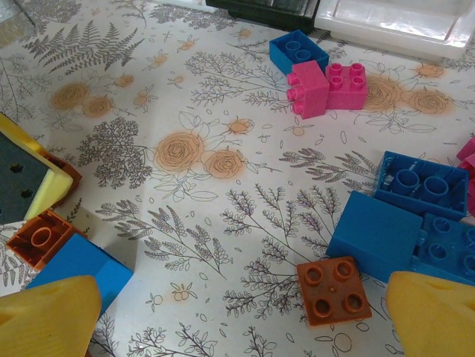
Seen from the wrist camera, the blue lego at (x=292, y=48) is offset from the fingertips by 49 mm to the right.
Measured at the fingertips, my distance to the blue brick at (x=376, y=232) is 92 mm.
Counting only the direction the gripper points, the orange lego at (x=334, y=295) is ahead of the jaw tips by 39 mm.
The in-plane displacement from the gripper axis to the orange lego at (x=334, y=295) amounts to 48 mm to the right and 46 mm down.
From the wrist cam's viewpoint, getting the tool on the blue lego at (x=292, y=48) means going up.
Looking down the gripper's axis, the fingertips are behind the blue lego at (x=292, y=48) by 218 mm.
